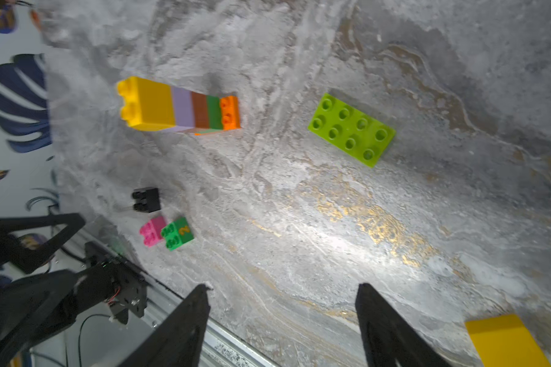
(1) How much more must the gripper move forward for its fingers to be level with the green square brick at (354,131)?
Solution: 4 in
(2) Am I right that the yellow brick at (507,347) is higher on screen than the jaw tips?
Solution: no
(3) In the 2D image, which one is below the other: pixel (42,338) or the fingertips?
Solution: pixel (42,338)
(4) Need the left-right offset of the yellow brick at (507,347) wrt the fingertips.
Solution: right: 6 in
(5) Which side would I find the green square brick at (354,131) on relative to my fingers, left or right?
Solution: right
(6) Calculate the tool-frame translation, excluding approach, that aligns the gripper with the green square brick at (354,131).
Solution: right: 2 in / up: 2 in
